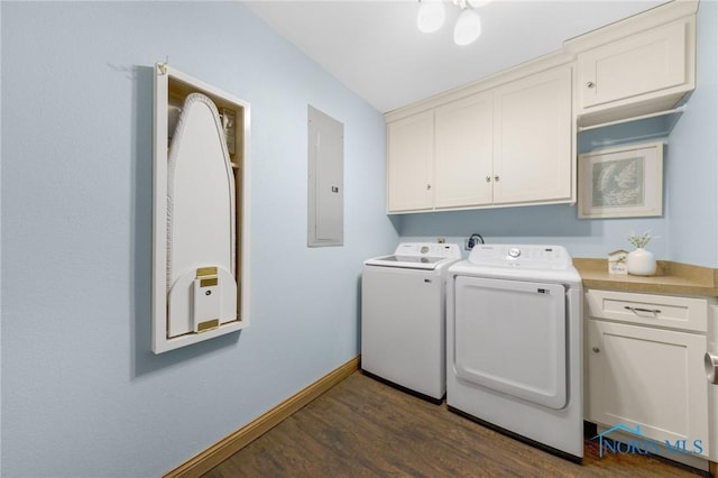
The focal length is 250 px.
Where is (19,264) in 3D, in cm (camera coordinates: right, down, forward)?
(-109, 8, 82)

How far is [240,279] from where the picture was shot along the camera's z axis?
4.46 feet

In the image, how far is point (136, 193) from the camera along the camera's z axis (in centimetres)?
104

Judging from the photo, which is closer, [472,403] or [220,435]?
[220,435]

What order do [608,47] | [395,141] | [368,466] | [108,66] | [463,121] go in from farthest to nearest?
1. [395,141]
2. [463,121]
3. [608,47]
4. [368,466]
5. [108,66]

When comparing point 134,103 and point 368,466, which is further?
point 368,466

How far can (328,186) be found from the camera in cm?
198

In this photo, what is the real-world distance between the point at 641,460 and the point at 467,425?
2.76 feet

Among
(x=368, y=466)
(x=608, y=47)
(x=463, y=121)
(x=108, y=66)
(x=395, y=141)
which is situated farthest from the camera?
(x=395, y=141)

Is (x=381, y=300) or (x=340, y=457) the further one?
(x=381, y=300)

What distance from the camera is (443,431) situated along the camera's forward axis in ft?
5.06

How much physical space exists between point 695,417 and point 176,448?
246 centimetres

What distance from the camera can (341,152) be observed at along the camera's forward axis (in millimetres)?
2100

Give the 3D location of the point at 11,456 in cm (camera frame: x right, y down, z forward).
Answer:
(-110, 69, 81)

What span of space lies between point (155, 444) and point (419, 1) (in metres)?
2.48

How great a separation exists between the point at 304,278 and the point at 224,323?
603mm

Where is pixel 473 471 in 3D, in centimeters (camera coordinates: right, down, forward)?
(57, 116, 127)

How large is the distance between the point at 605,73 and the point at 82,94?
268cm

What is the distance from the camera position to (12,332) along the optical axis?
2.64 ft

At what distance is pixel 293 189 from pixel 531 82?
1.88 metres

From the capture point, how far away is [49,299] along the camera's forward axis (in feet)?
2.84

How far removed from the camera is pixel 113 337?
99 cm

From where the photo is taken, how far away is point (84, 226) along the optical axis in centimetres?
93
